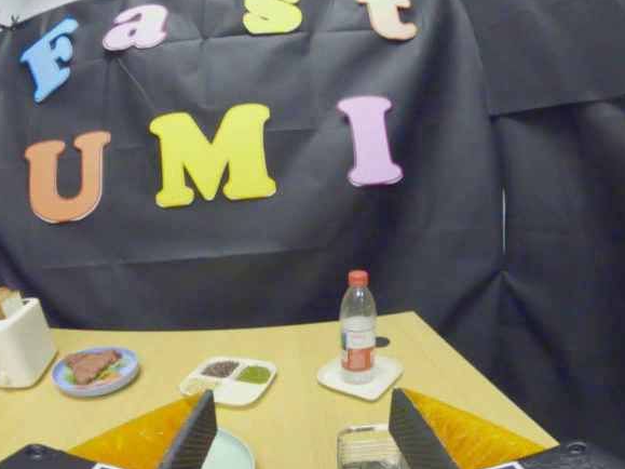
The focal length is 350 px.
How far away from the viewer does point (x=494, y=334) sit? 102.0 cm.
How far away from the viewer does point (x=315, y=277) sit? 101.3 cm.
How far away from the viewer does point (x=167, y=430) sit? 9.6 cm.
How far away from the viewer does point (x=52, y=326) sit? 85.7 cm.
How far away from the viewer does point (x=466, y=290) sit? 101.0 cm.
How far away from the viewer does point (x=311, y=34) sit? 93.5 cm.
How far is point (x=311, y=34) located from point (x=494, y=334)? Around 128.4 cm.
